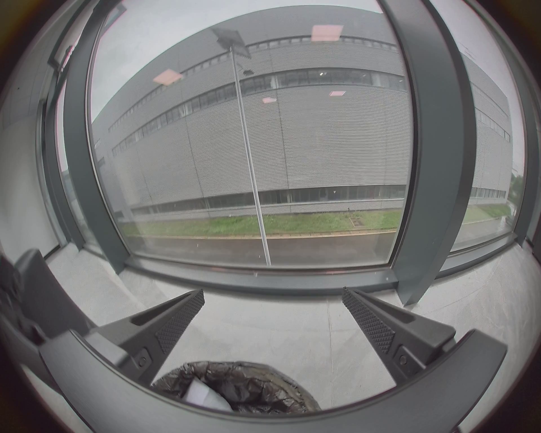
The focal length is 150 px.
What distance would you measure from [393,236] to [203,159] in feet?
2.150

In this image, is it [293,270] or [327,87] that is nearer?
[327,87]

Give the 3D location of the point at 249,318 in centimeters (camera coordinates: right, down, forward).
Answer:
(-6.7, 32.4, 41.3)

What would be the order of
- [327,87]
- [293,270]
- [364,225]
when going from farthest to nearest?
[293,270]
[364,225]
[327,87]

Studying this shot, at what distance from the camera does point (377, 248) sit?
1.403ft

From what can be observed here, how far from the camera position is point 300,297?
1.539 ft

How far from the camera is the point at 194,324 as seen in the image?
0.395 m

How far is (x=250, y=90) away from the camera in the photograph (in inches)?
11.90

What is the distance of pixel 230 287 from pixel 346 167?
55.9 cm

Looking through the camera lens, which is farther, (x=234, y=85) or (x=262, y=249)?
(x=262, y=249)

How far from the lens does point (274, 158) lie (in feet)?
1.221

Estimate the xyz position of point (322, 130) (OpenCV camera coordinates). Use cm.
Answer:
(13.2, -21.6, 32.2)

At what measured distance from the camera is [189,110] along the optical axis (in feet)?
1.111

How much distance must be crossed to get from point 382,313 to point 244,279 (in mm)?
534

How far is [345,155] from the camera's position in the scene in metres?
0.338

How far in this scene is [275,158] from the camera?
0.371 meters

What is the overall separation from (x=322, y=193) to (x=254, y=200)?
0.199 m

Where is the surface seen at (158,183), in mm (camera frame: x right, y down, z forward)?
(-423, -128, 465)

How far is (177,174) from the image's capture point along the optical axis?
17.19 inches

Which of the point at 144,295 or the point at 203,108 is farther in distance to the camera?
the point at 144,295

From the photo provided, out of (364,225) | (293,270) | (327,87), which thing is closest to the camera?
(327,87)

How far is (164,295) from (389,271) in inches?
35.49

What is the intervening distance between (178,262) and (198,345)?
16.92 inches
